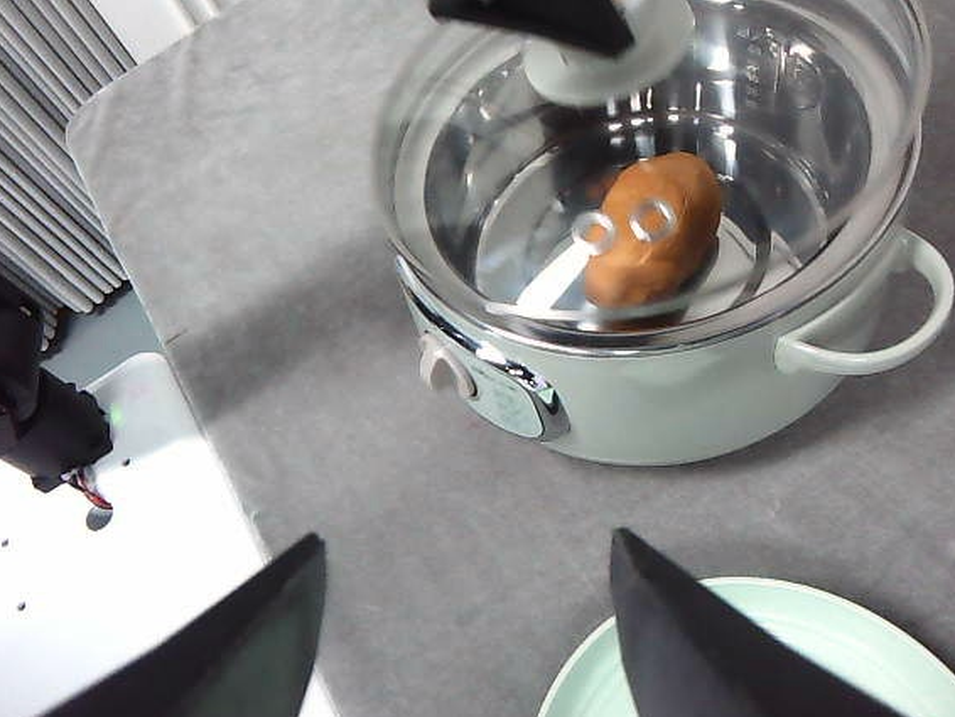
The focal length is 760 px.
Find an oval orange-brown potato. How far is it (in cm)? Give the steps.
Pixel: (640, 274)
Edge pixels: (639, 303), (677, 153)
Apparent size = √((677 - 639)² + (303 - 153)²) = 155 px
Actual size ≈ 8.1 cm
Distance from the camera = focal length × actual size / apparent size = 760 × 8.1 / 155 = 39.7 cm
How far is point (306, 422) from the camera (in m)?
0.486
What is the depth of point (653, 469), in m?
0.414
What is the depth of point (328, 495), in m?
0.457
